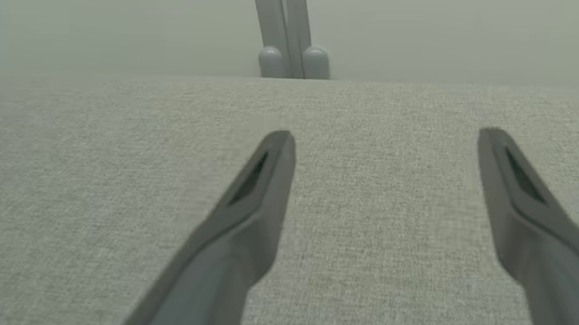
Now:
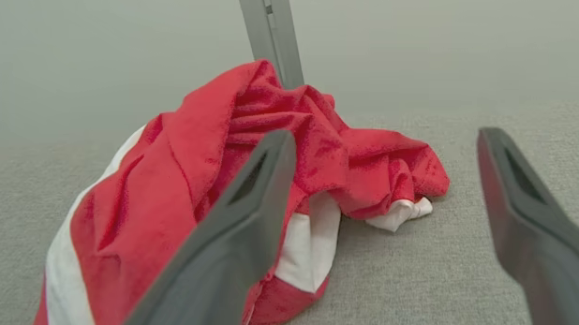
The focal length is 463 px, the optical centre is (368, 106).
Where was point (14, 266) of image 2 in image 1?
out of view
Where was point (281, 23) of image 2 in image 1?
out of view
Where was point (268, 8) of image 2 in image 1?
out of view
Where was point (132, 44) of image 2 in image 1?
out of view
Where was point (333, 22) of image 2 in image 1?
out of view
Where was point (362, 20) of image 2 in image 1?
out of view
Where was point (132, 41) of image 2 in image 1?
out of view
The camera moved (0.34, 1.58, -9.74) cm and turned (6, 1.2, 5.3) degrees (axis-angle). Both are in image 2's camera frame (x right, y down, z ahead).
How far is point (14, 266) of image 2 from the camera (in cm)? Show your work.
In image 1: out of view, so can't triangulate
Depth by eye ≈ 30.2 cm
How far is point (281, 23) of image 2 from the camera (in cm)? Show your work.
In image 1: out of view, so can't triangulate
Depth by eye ≈ 75.8 cm
